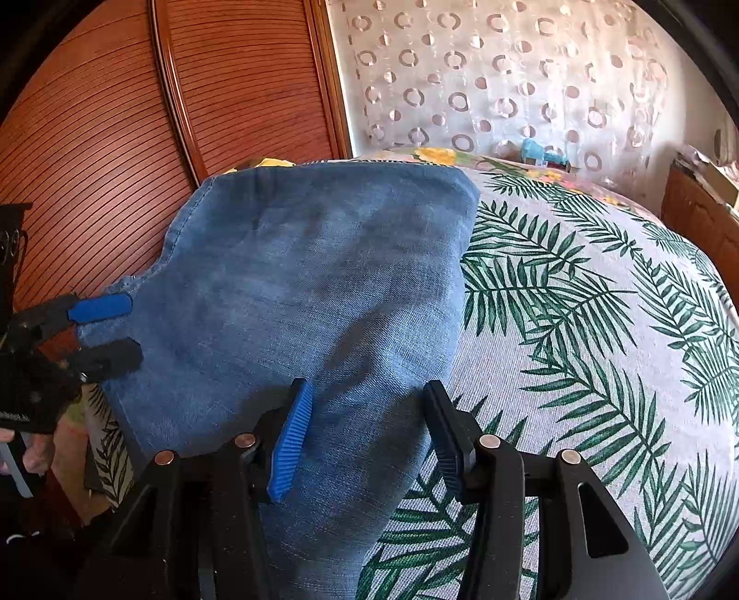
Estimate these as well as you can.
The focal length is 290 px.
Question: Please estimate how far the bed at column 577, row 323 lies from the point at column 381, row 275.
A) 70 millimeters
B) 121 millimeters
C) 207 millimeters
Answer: B

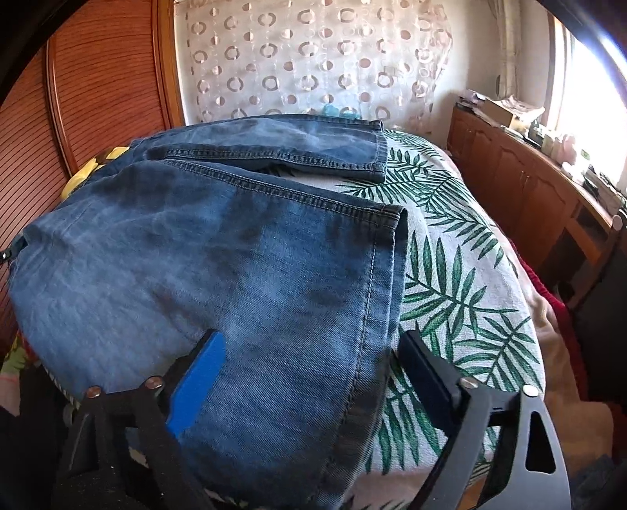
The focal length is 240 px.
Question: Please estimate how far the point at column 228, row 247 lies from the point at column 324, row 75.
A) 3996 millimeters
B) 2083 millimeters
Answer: B

